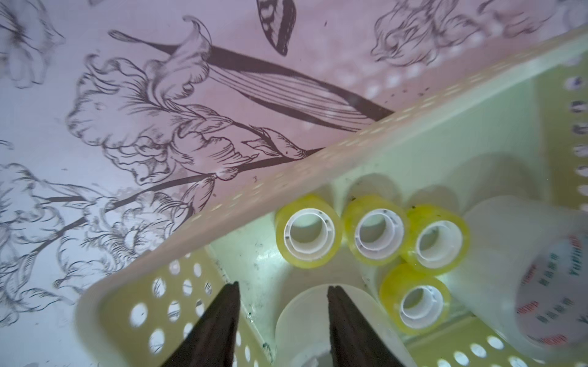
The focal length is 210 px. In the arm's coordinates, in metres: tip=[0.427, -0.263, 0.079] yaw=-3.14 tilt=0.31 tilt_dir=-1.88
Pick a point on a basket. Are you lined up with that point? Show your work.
Basket: at (495, 134)
Going straight down, the gripper lands at: (277, 245)
Error right in the picture ≈ 0.165 m
Error up in the picture ≈ 0.071 m
Picture right, in the arm's axes = (cos(yaw), sin(yaw)) = (cos(-3.14), sin(-3.14)) = (-1.000, -0.002)
Picture up, in the arm's axes = (-sin(yaw), cos(yaw)) = (0.002, -1.000)
Move = error right * picture right + error up * picture up = 0.165 * (-1.000, -0.002) + 0.071 * (0.002, -1.000) = (-0.165, -0.071) m
New position = tip + move = (0.427, -0.263) + (-0.165, -0.071) = (0.262, -0.334) m
Distance to move = sqrt((-0.165)^2 + (-0.071)^2) = 0.180 m
Lined up (within 0.02 m)? 0.180 >= 0.02, so no
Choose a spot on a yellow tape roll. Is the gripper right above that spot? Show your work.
Yellow tape roll: at (309, 254)
Going straight down, the gripper lands at: (277, 245)
Error right in the picture ≈ 0.023 m
Error up in the picture ≈ -0.008 m
Picture right, in the arm's axes = (cos(yaw), sin(yaw)) = (cos(-3.14), sin(-3.14)) = (-1.000, -0.002)
Picture up, in the arm's axes = (-sin(yaw), cos(yaw)) = (0.002, -1.000)
Move = error right * picture right + error up * picture up = 0.023 * (-1.000, -0.002) + (-0.008) * (0.002, -1.000) = (-0.023, 0.008) m
New position = tip + move = (0.427, -0.263) + (-0.023, 0.008) = (0.404, -0.255) m
Distance to move = sqrt((-0.023)^2 + 0.008^2) = 0.024 m
Lined up (within 0.02 m)? 0.024 >= 0.02, so no
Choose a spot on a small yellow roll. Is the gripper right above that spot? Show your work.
Small yellow roll: at (376, 253)
Going straight down, the gripper lands at: (277, 245)
Error right in the picture ≈ 0.074 m
Error up in the picture ≈ -0.010 m
Picture right, in the arm's axes = (cos(yaw), sin(yaw)) = (cos(-3.14), sin(-3.14)) = (-1.000, -0.002)
Picture up, in the arm's axes = (-sin(yaw), cos(yaw)) = (0.002, -1.000)
Move = error right * picture right + error up * picture up = 0.074 * (-1.000, -0.002) + (-0.010) * (0.002, -1.000) = (-0.074, 0.010) m
New position = tip + move = (0.427, -0.263) + (-0.074, 0.010) = (0.353, -0.253) m
Distance to move = sqrt((-0.074)^2 + 0.010^2) = 0.075 m
Lined up (within 0.02 m)? 0.075 >= 0.02, so no
